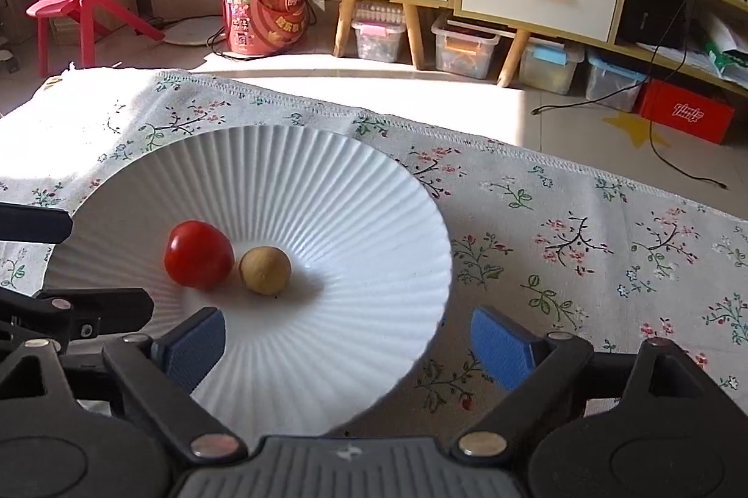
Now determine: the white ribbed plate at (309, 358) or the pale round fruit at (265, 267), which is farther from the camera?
the pale round fruit
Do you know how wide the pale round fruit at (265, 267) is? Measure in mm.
~27 mm
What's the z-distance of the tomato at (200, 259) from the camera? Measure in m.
~0.224 m
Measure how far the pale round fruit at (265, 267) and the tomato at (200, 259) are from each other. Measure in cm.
~3.4 cm
